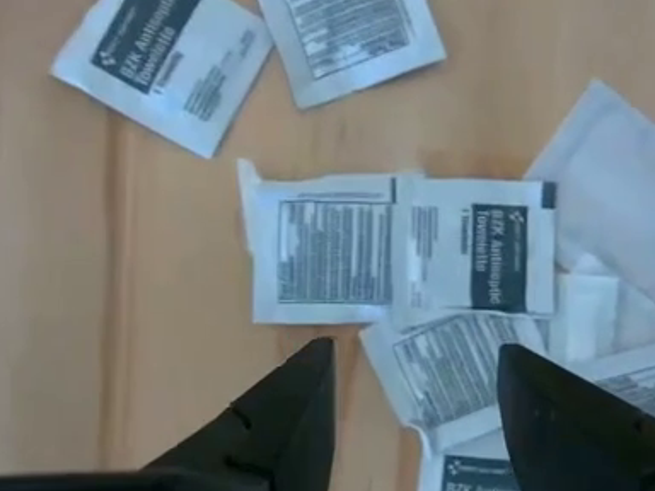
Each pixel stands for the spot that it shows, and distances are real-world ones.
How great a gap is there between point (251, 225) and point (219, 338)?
1.54 inches

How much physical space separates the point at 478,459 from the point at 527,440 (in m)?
0.107

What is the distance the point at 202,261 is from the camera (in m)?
0.188

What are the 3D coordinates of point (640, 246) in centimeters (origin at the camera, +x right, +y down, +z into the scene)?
(11.0, 0.0, 18.5)

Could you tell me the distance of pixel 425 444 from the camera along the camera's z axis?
0.184 meters

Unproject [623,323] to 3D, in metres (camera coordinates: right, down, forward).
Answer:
(0.103, 0.027, 0.183)

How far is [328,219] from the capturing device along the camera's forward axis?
185mm

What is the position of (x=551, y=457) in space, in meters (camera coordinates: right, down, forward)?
(0.033, 0.031, 0.078)

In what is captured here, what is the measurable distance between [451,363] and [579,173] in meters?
0.080

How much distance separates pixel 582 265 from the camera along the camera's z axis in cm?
18.4

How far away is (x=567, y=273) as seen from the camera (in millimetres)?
184

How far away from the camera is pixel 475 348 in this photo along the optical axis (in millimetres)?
183

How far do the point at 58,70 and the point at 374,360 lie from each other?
13.9cm

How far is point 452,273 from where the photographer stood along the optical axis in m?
0.183

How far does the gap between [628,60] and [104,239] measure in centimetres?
18.9

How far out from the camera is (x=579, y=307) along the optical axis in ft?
0.600

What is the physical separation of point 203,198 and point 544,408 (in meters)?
0.137

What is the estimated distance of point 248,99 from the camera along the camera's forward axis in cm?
18.7
